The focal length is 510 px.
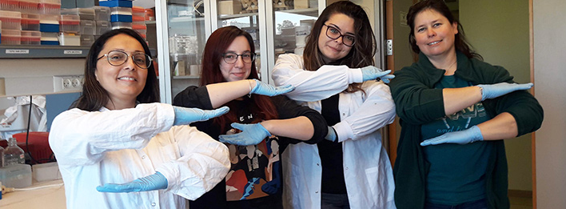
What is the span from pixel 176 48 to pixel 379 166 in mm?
2560

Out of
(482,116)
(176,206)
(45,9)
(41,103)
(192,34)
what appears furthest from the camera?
(192,34)

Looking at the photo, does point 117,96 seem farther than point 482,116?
No

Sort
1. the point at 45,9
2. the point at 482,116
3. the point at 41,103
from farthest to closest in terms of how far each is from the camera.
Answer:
the point at 41,103, the point at 45,9, the point at 482,116

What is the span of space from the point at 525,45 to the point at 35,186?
4124mm

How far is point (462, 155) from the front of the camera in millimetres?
1632

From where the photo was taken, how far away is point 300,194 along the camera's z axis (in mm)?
1865

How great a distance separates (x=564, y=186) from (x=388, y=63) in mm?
1352

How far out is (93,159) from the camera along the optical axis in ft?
3.91

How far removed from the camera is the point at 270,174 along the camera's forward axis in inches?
65.2

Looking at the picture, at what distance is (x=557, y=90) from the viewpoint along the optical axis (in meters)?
2.68

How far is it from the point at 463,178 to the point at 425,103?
0.92 feet

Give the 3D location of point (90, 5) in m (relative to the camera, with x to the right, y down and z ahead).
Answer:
(-1.12, -0.58, 2.94)

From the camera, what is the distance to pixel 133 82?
4.54 feet

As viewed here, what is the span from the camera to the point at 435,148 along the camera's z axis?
5.47 ft

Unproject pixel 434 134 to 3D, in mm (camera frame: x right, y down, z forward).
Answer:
(496, 100, 1670)

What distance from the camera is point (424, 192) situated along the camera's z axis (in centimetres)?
164

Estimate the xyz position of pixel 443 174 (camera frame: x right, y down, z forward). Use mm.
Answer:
(517, 227, 1646)

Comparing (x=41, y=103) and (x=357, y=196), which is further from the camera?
(x=41, y=103)

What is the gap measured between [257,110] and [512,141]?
3643 mm

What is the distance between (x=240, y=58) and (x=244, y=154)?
0.32 m

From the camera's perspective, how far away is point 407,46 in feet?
12.9

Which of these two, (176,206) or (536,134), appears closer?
(176,206)
